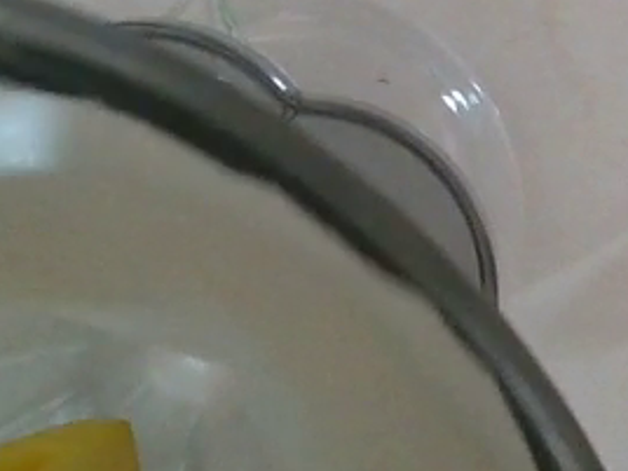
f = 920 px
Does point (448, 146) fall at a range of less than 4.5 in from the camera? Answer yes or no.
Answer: No
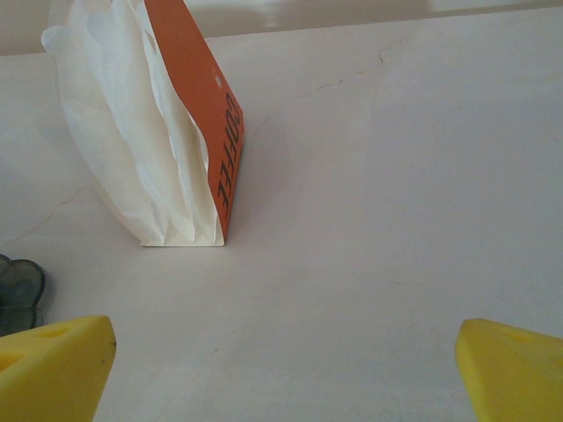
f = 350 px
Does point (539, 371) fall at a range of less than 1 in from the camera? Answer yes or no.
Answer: No
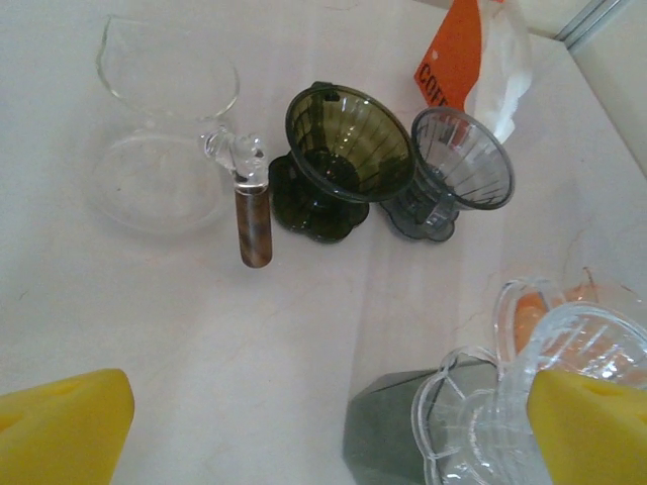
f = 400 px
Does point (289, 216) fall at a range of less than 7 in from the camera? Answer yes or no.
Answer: No
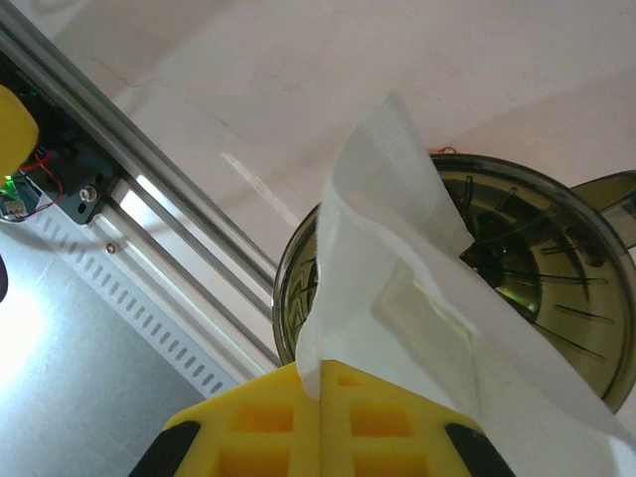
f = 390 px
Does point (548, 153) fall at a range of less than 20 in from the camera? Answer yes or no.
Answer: Yes
